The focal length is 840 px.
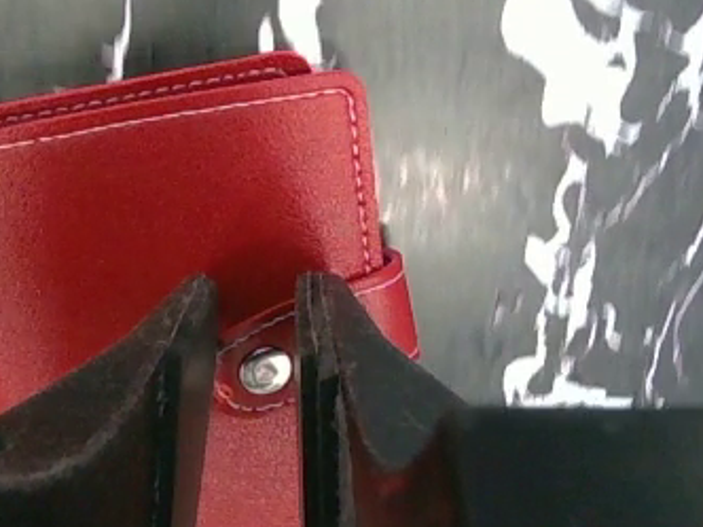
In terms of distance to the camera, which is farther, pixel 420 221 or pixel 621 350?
pixel 621 350

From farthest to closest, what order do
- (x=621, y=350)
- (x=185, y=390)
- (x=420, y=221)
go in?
1. (x=621, y=350)
2. (x=420, y=221)
3. (x=185, y=390)

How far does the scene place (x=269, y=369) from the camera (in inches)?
6.01

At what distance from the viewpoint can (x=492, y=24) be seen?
152 mm

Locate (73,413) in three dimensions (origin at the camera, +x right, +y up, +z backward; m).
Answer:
(-0.028, -0.015, -0.082)

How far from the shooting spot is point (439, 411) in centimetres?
8.5

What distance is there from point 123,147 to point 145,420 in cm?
6.3

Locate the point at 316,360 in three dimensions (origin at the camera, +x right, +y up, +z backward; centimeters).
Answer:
(-0.4, -1.2, -10.3)

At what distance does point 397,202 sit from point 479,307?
0.100 ft

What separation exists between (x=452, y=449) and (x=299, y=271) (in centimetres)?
10.7

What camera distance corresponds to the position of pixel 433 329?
17.7 cm

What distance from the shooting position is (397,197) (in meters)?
0.163

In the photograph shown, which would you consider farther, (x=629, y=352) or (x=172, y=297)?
(x=629, y=352)

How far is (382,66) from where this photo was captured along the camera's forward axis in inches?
5.98

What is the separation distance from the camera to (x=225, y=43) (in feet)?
0.478

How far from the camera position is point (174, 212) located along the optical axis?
139 millimetres

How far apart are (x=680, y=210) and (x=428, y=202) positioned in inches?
2.09

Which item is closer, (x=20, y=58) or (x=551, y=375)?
(x=20, y=58)

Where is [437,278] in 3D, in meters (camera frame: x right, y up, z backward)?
(0.017, -0.003, -0.172)

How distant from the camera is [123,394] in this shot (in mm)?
88

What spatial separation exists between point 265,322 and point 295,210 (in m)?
0.022

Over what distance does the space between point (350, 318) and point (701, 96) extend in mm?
93

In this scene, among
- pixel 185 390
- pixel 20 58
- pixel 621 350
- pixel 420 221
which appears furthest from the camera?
pixel 621 350
